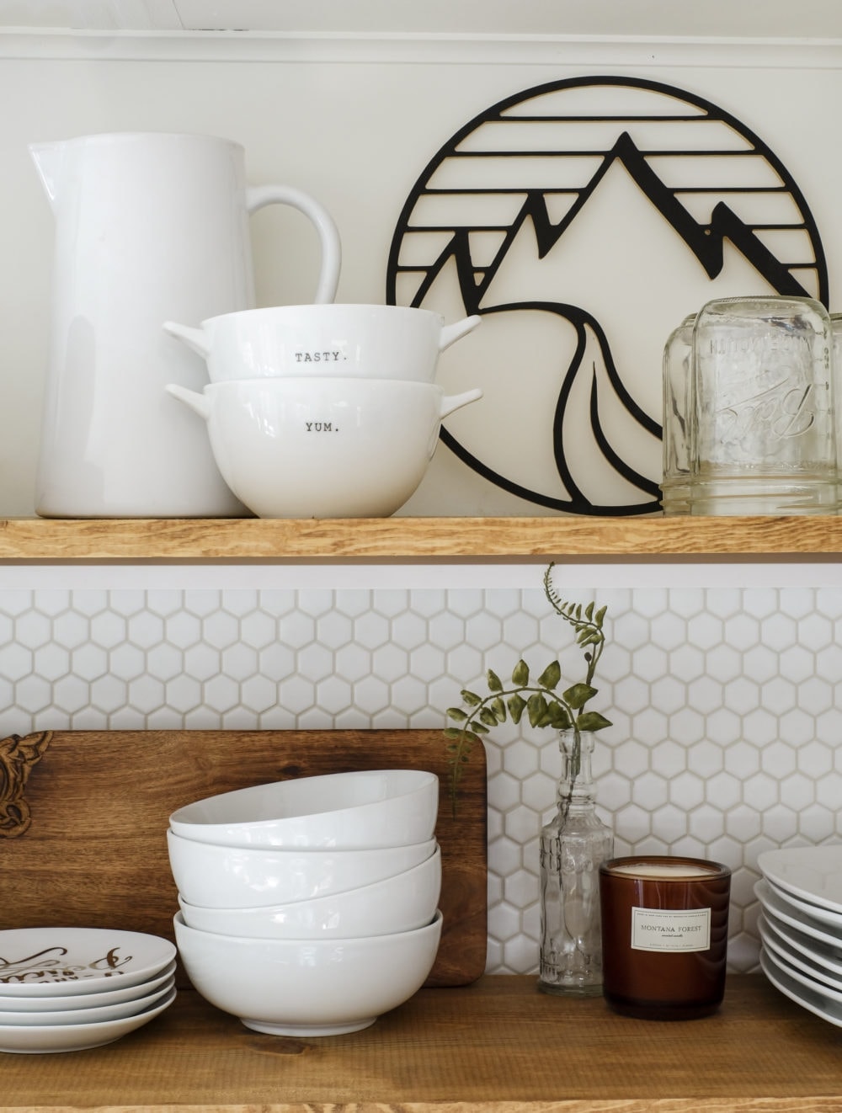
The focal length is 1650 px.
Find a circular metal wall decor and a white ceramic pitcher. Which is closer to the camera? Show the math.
Circular metal wall decor: at (590, 270), depth ≈ 114.4 cm
White ceramic pitcher: at (120, 306), depth ≈ 100.9 cm
Depths: 100.9 < 114.4
Closer to the camera: white ceramic pitcher
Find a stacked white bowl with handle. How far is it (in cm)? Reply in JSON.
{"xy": [322, 404], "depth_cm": 94.8}
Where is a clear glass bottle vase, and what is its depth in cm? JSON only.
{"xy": [573, 877], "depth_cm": 108.5}
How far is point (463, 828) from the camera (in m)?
1.117
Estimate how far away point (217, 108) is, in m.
1.138
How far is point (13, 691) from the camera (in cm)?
114.0
